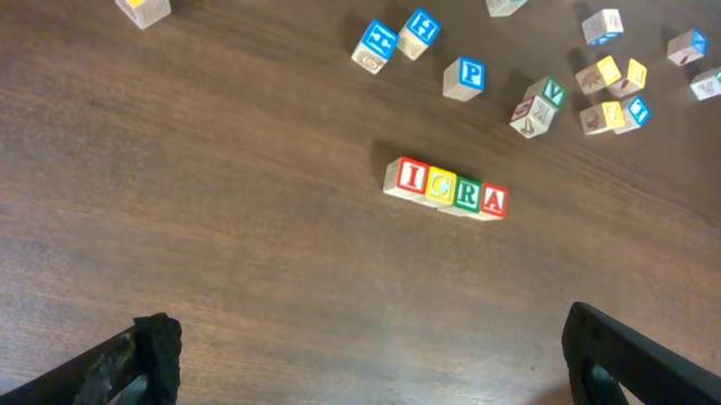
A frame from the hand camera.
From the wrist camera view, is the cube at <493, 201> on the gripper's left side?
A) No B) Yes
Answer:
A)
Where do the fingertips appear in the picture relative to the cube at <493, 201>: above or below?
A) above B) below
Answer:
B)
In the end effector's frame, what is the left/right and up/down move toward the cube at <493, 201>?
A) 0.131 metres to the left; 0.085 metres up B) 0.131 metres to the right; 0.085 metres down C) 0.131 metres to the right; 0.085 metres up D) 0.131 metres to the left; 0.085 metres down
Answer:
B)
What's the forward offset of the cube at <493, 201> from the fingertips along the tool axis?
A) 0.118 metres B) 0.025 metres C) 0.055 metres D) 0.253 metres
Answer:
D)
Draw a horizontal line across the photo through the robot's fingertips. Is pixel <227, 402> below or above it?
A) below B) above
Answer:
A)
